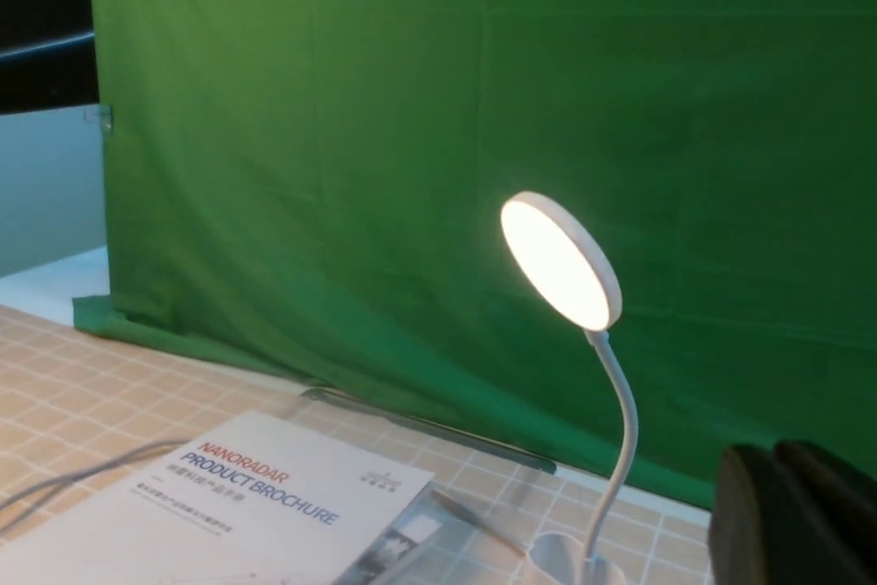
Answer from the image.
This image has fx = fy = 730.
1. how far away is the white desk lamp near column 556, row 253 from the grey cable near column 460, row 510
Roughly 35.7 centimetres.
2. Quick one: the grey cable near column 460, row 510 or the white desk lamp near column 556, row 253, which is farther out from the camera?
The grey cable.
